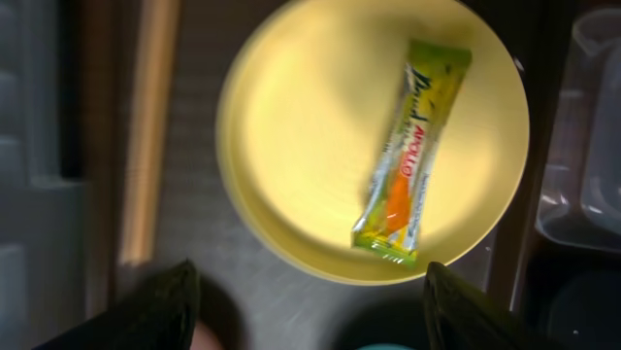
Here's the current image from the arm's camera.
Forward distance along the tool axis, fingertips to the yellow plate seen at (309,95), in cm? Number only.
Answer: 13.1
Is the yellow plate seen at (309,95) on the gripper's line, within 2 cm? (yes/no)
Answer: no
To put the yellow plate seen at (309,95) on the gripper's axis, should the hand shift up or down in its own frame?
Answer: up
